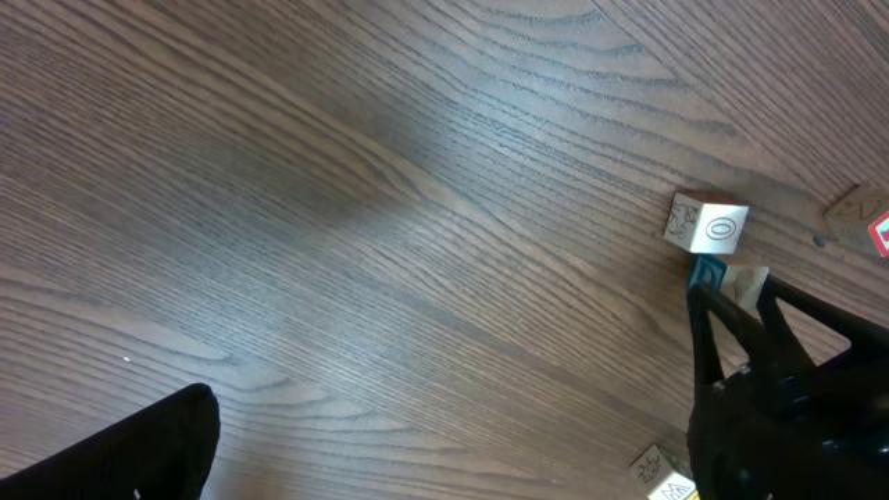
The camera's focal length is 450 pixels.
<question>How far forward until the jaws are level with the oval drawing? Round it. Tell me briefly.</question>
<answer>It's 17 cm.</answer>
<question>Exercise: find the lateral displacement from the fingertips to the oval drawing. Round it. Tell me briefly.</question>
<answer>Maybe 16 cm to the right.</answer>
